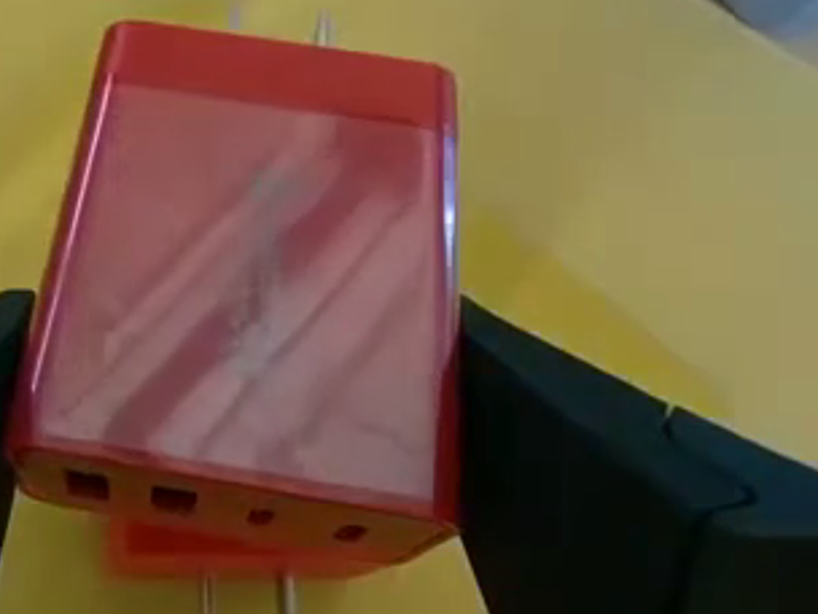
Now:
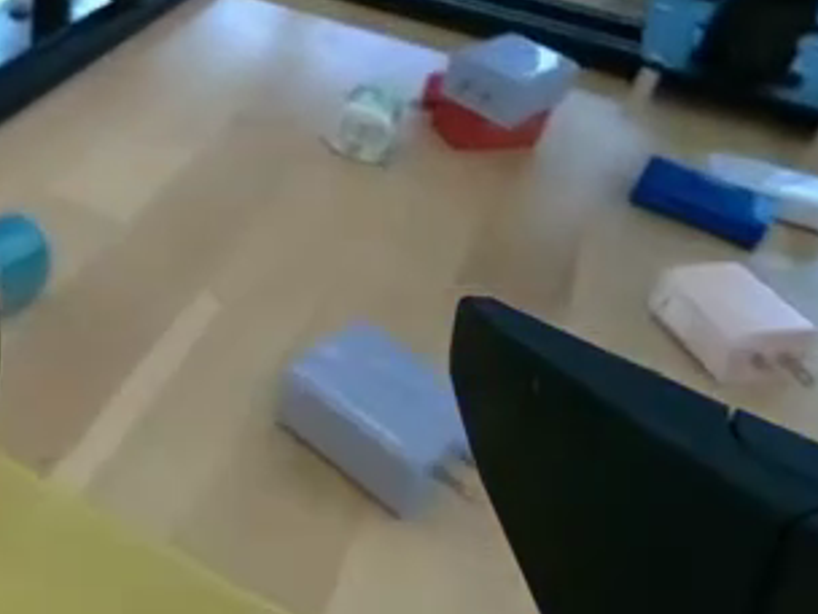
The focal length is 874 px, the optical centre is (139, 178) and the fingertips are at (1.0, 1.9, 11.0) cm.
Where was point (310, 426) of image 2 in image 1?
out of view
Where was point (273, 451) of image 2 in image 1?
out of view
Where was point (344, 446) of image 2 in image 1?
out of view
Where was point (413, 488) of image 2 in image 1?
[805, 6]
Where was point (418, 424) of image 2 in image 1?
out of view
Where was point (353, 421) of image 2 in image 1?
out of view
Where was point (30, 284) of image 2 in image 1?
out of view
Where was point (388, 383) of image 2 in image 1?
out of view
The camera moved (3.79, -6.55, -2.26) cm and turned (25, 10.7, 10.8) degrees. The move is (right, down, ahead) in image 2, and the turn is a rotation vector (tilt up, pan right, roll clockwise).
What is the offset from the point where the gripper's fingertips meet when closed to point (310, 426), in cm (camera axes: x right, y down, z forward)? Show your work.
Match in image 1: out of view, so can't triangulate
Estimated depth ~ 29.9 cm
Right of the camera = (x - centre x) * depth / focal length = (310 - 139) * 29.9 / 874 = 5.8 cm
Down from the camera = (y - centre y) * depth / focal length = (426 - 178) * 29.9 / 874 = 8.5 cm
Offset = (right, down, depth) - fingertips = (5.8, 8.5, 29.9) - (1.0, 1.9, 11.0) = (4.8, 6.6, 18.9) cm
Between the fingers? no
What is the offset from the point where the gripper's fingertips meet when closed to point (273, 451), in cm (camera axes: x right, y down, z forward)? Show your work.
Match in image 1: out of view, so can't triangulate
Estimated depth ~ 30.1 cm
Right of the camera = (x - centre x) * depth / focal length = (273 - 139) * 30.1 / 874 = 4.6 cm
Down from the camera = (y - centre y) * depth / focal length = (451 - 178) * 30.1 / 874 = 9.4 cm
Offset = (right, down, depth) - fingertips = (4.6, 9.4, 30.1) - (1.0, 1.9, 11.0) = (3.6, 7.5, 19.1) cm
Between the fingers? no
